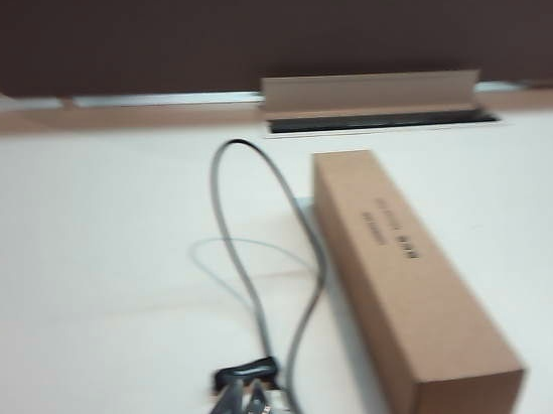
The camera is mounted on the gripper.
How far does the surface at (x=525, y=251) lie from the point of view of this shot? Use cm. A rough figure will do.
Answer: 45cm
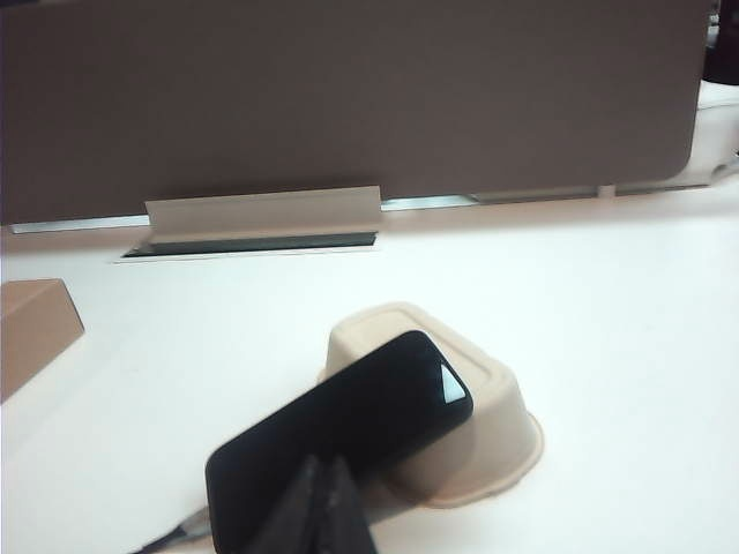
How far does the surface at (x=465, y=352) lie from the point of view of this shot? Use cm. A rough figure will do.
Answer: 36cm
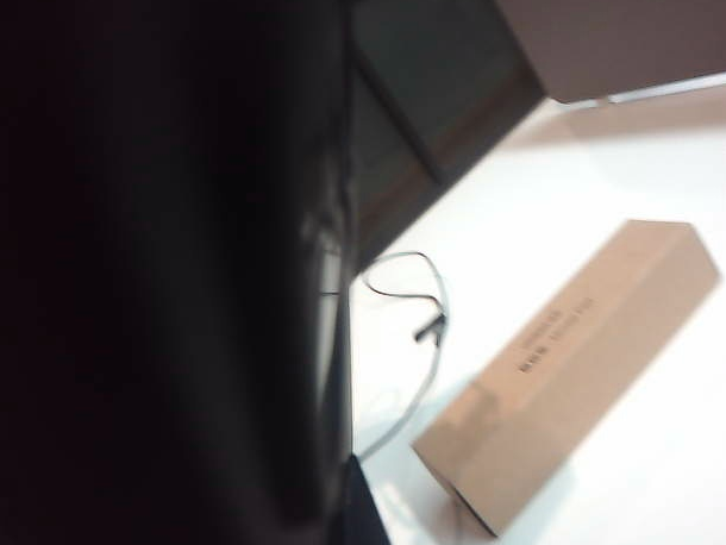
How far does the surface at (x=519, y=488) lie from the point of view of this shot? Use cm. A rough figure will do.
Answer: 41cm
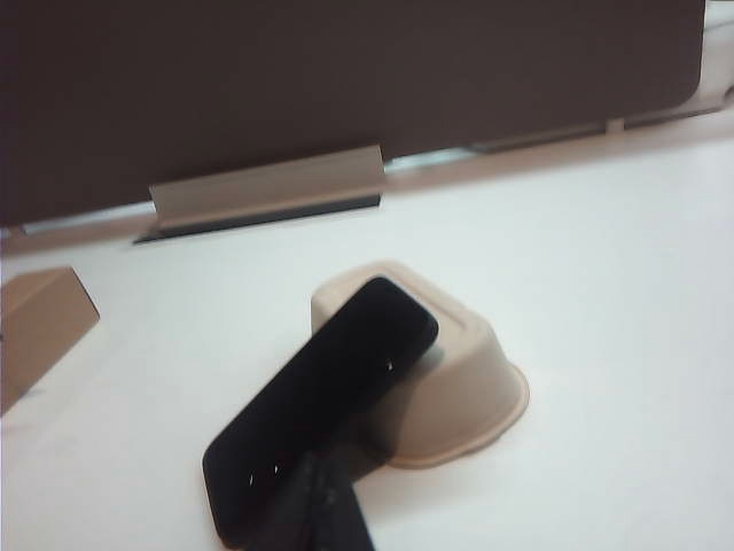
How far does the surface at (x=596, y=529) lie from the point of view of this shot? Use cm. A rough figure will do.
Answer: 24cm
